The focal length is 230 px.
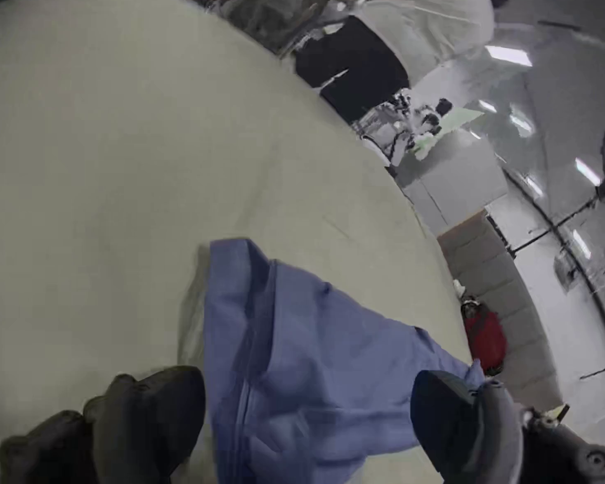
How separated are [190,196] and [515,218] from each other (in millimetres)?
8211

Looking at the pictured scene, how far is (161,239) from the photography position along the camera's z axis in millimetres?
114

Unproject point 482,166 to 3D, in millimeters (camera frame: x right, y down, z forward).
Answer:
(2525, -1143, 2615)

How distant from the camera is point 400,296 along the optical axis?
0.338 m

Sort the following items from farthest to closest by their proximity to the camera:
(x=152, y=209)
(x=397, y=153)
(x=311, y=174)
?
(x=397, y=153)
(x=311, y=174)
(x=152, y=209)

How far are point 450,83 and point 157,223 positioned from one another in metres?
6.689

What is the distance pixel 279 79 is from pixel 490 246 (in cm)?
123.2

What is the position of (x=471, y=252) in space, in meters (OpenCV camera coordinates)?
(0.916, 0.037, 1.064)

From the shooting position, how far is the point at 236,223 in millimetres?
163

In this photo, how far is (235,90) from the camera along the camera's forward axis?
11.41 inches

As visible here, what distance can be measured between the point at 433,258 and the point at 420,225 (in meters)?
0.184

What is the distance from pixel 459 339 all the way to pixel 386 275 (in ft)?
1.825

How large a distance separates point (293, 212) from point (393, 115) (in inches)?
150.57

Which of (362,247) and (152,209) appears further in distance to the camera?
(362,247)

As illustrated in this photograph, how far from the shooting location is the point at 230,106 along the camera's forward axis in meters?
0.254

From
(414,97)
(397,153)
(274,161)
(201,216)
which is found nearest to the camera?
(201,216)

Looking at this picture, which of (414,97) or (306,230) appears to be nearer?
(306,230)

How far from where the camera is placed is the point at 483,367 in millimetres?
639

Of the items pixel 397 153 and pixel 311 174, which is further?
pixel 397 153

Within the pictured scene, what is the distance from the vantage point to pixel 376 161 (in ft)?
2.965

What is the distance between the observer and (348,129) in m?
0.837

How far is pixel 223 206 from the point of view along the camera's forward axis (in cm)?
16.1

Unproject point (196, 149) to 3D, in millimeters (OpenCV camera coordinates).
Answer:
(-85, -76, 170)
